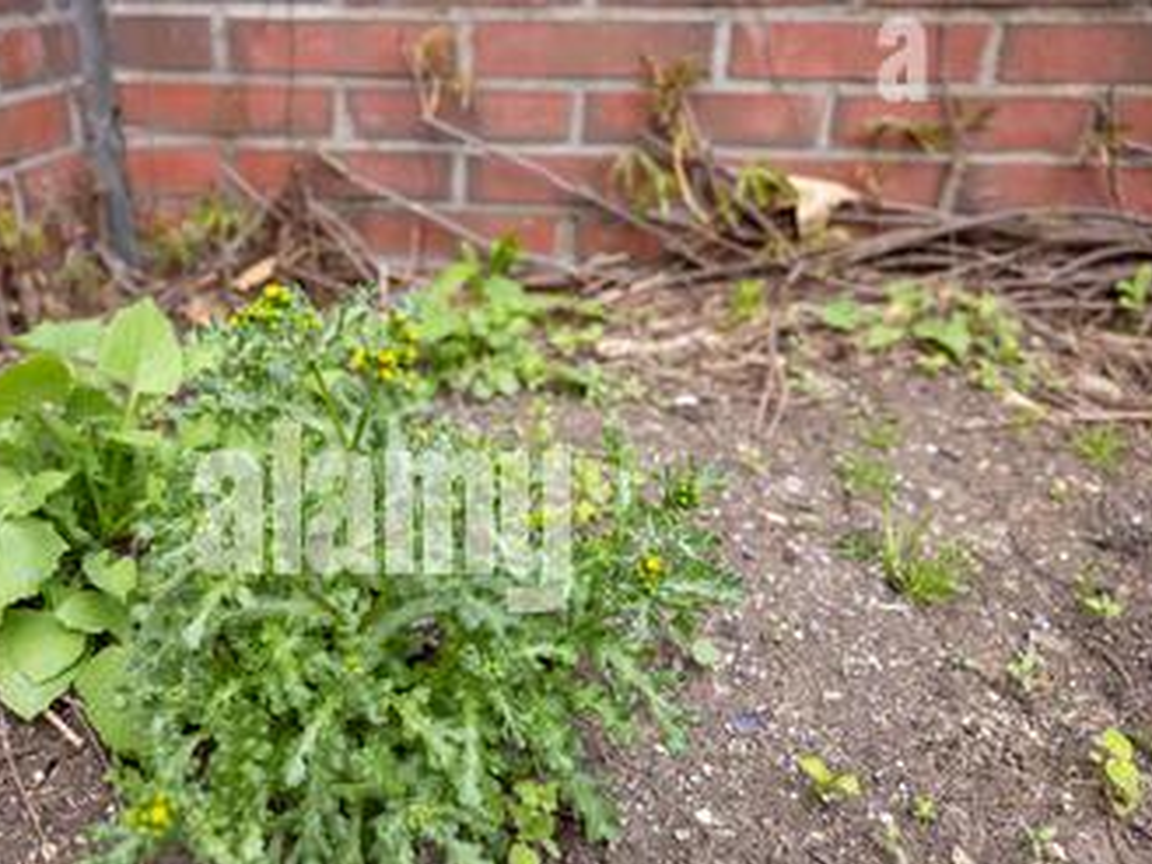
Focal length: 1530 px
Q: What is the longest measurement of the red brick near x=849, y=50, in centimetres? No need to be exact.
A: 19 cm.
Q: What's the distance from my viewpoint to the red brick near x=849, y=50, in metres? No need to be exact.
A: 1.20 m.
